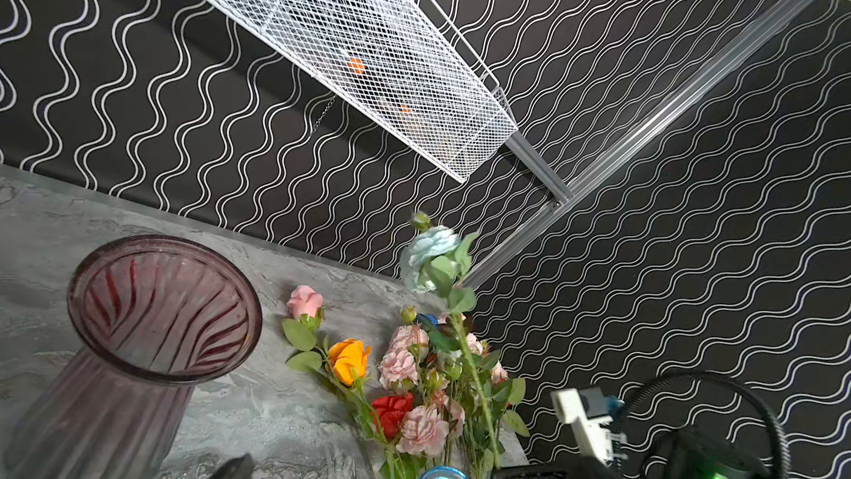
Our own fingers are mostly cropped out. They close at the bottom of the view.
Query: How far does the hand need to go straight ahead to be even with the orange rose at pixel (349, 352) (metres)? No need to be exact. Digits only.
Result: 0.35
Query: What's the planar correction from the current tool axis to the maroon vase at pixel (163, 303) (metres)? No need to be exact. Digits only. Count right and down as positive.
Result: (-0.17, 0.03)
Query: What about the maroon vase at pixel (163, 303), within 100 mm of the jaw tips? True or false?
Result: False.
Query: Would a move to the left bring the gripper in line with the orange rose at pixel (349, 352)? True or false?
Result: True.
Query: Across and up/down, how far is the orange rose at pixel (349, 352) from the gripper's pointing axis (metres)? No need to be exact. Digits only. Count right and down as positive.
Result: (-0.10, 0.24)
